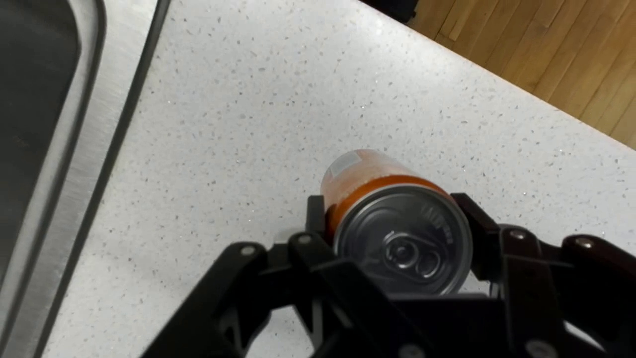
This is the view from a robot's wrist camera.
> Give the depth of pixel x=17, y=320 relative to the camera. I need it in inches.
12 inches
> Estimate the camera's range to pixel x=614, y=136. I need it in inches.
44 inches
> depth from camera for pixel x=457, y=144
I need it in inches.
11 inches
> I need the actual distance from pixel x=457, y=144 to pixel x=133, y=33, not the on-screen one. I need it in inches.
10 inches
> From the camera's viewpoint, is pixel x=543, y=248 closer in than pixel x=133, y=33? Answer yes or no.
yes
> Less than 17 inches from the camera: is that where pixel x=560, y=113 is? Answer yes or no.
yes
